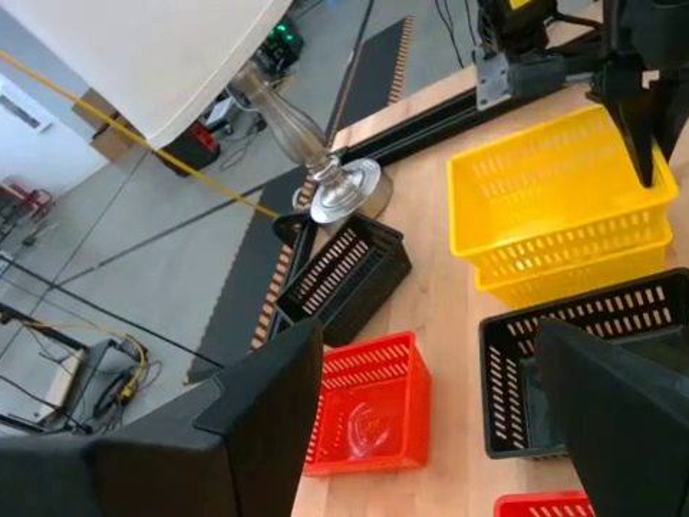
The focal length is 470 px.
- Before I pick it up, is the yellow basket located at (551, 206) wider than 10 in? (Y/N)
= N
- Farther one, the black basket located at (358, 253) or the red basket located at (371, 431)?
= black basket
